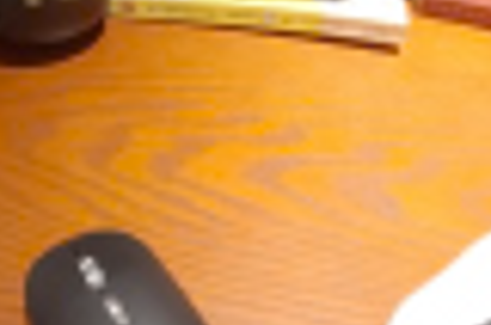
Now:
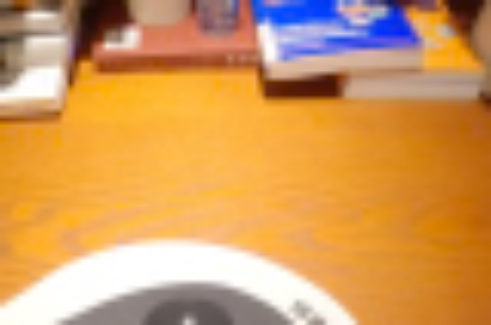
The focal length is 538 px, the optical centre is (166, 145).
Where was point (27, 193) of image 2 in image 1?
[395, 136]
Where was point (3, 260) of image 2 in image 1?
[392, 223]
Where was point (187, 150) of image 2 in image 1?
out of view
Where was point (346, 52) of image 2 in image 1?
out of view
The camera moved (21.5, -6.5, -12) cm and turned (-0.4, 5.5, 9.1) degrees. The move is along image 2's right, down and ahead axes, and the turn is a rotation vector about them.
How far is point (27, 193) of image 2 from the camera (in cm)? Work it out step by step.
Match in image 1: (395, 136)
Lens distortion: too large to triangulate
Depth by eye ≈ 42.6 cm
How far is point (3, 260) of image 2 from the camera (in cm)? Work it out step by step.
Match in image 1: (392, 223)
Lens distortion: too large to triangulate
Depth by eye ≈ 38.1 cm
